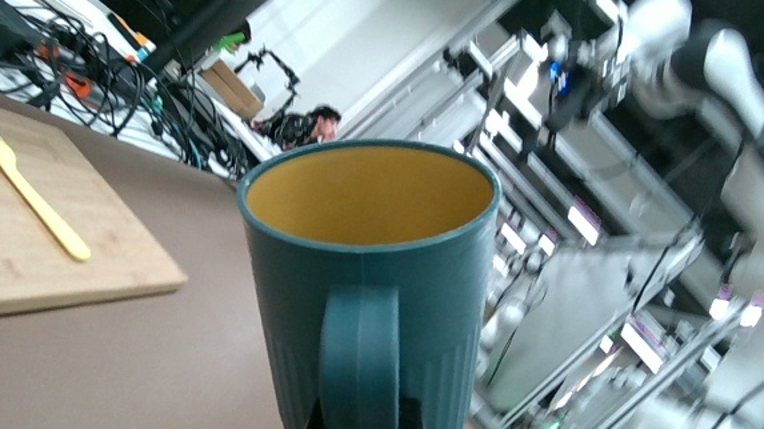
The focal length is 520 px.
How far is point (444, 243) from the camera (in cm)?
11.6
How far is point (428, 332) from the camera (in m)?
0.125
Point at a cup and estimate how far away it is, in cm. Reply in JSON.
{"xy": [372, 232], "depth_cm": 18.6}
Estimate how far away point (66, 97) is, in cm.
73.7
